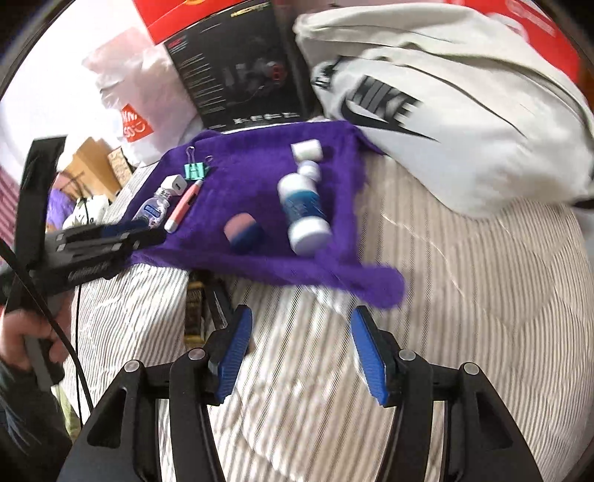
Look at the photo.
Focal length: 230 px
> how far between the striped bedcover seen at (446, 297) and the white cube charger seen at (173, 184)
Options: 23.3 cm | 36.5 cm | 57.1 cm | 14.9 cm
36.5 cm
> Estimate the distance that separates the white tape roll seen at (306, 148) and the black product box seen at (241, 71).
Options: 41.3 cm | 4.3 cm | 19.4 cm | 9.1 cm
19.4 cm
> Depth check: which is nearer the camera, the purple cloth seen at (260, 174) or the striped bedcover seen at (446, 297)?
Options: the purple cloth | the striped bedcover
the striped bedcover
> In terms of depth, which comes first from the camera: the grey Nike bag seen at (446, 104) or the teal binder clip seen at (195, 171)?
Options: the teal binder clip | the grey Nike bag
the grey Nike bag
